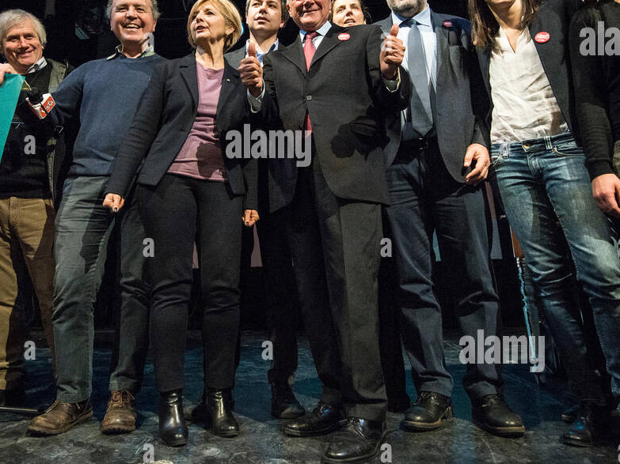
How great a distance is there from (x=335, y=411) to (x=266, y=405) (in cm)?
49

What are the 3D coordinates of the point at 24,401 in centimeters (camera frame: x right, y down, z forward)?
(-139, 82, 243)

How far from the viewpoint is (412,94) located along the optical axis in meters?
2.11

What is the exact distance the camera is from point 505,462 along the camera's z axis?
168 cm

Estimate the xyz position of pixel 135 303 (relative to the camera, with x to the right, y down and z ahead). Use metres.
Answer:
(-0.73, 0.29, 2.07)

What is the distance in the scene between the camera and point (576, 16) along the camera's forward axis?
1.83 meters

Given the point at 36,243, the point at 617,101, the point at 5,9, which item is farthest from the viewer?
the point at 5,9

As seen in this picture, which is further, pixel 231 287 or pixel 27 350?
pixel 27 350

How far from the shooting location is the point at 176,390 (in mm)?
1891

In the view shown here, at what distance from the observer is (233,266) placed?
195cm

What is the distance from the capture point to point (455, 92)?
2.06 m

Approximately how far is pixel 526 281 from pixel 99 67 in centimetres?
247

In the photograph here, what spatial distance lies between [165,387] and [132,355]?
0.94 ft

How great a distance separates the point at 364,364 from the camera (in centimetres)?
176

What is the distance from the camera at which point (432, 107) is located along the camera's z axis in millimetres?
2118

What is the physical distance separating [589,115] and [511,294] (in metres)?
4.37

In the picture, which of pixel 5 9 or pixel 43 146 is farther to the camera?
pixel 5 9

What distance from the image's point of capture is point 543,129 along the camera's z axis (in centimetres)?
191

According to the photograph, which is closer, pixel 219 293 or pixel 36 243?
pixel 219 293

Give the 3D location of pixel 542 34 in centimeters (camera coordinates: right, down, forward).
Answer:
(87, -75, 191)

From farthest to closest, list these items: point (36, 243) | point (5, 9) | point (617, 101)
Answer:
point (5, 9)
point (36, 243)
point (617, 101)

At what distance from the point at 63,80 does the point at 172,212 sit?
3.51 ft

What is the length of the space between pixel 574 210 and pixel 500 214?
11.3 feet
